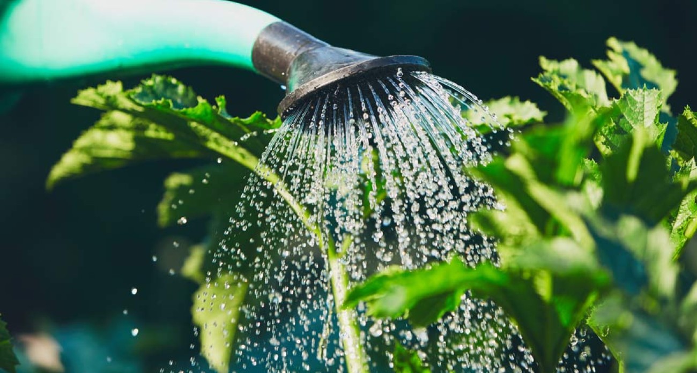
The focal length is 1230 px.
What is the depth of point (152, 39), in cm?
75.0
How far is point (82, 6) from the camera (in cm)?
76.6
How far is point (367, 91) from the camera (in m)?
0.646
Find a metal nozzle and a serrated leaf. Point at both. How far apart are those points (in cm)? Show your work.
Metal nozzle: at (314, 62), depth: about 64.0 cm
Serrated leaf: at (157, 129), depth: about 82.0 cm
Difference in the image plane: about 11.3 cm
Depth difference = 82.0 - 64.0 = 18.0 cm
Distance = sqrt(difference in the image plane^2 + depth difference^2) = sqrt(11.3^2 + 18.0^2) = 21.3 cm
